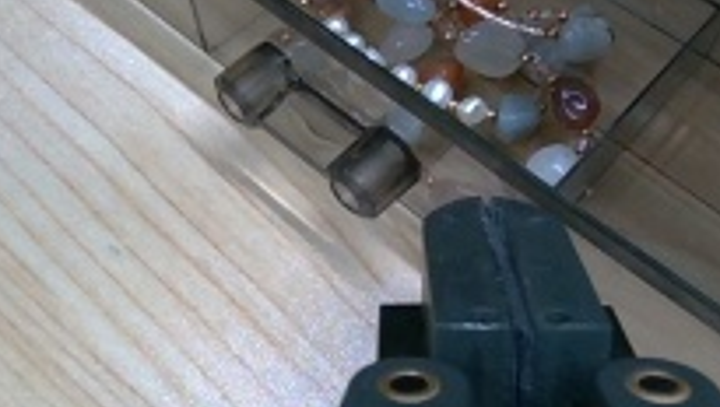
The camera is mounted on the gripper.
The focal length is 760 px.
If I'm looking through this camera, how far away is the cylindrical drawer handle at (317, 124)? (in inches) 4.9 in, roughly.
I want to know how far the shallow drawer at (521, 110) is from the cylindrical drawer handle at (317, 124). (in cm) It comes to 3.6 cm.
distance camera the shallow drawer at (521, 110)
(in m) Approximately 0.133 m.
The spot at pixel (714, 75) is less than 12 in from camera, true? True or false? True.
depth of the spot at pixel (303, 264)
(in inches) About 5.1 in from the camera.
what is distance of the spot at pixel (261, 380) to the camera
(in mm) The depth is 120 mm.
